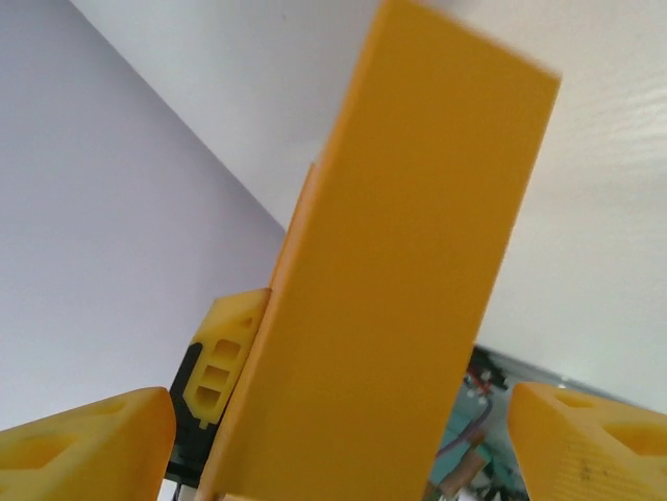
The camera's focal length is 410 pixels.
what is distance of the surface at 90,280 to the camera
Report lengths in centimetres. -> 62.2 cm
I need to know if the surface at 327,75 is closer than 50 cm to the camera. -> yes
How much distance separates the camera from the surface at 68,436? Report lengths in centimetres. -> 7.1 cm
Which is nearer to the camera, would you say: the surface at 253,96 or the surface at 429,219? -> the surface at 429,219
So how far is the surface at 68,436 from the surface at 90,280? Report lengths in centimetres. -> 64.3 cm
What depth does the camera see the surface at 626,459 at? Report lengths in centimetres. -> 6.0 cm
